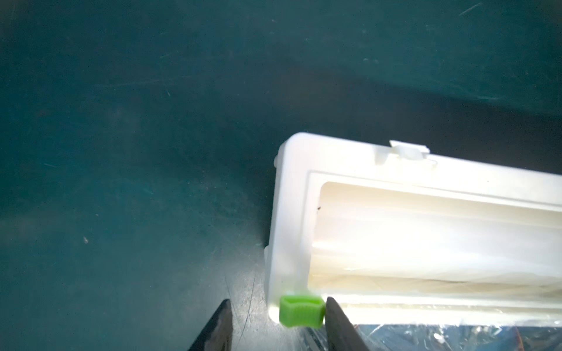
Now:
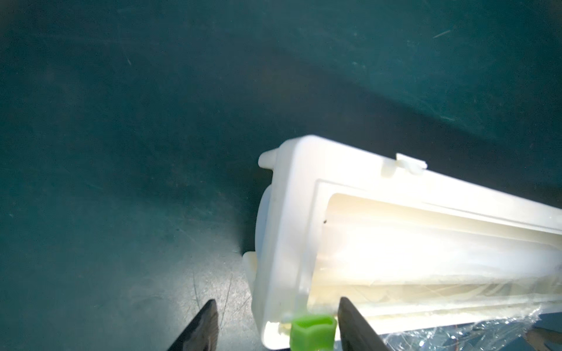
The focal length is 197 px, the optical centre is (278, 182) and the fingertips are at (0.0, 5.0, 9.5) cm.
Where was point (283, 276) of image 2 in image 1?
[282, 257]
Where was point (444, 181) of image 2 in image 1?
[453, 164]
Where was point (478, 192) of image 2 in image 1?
[503, 174]
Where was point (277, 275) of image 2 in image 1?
[276, 256]
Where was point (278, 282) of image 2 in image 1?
[278, 262]
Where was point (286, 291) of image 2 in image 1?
[286, 271]
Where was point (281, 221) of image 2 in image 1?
[278, 209]
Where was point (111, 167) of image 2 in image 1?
[159, 176]
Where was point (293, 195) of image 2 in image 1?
[287, 185]
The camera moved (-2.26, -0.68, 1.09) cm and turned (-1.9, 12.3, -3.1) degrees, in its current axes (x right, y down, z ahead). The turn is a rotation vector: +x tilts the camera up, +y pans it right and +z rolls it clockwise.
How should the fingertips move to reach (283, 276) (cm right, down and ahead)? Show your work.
In image 1: (282, 257)
Lens distortion: small
With the camera's turn undone = (282, 257) rotated by (1.9, -12.3, 3.1) degrees = (235, 250)
Disparity in x = 235 - 283 = -48 px
Pixels from centre = 235 - 278 = -43 px
Depth = (focal length · move right - pixels from centre · move ahead) / disparity = (197 · (-2.26) - (-43) · 1.09) / (-48) = (-445.22 - (-46.87)) / (-48) = -398.35 / (-48) = 8.3 cm
Right of the camera ≈ 0.2 cm
Down from the camera ≈ 3.7 cm
Offset = (right, down, depth) - fingertips = (0.2, 3.7, 8.3) - (0.0, 5.0, 9.5) = (0.2, -1.3, -1.2) cm
Between the fingers? maybe
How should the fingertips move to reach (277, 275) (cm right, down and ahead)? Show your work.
In image 1: (276, 256)
Lens distortion: small
With the camera's turn undone = (276, 256) rotated by (1.9, -12.3, 3.1) degrees = (229, 249)
Disparity in x = 229 - 277 = -48 px
Pixels from centre = 229 - 278 = -49 px
Depth = (focal length · move right - pixels from centre · move ahead) / disparity = (197 · (-2.26) - (-49) · 1.09) / (-48) = (-445.22 - (-53.41)) / (-48) = -391.81 / (-48) = 8.2 cm
Right of the camera ≈ -0.1 cm
Down from the camera ≈ 3.6 cm
Offset = (right, down, depth) - fingertips = (-0.1, 3.6, 8.2) - (0.0, 5.0, 9.5) = (-0.1, -1.4, -1.3) cm
Between the fingers? no
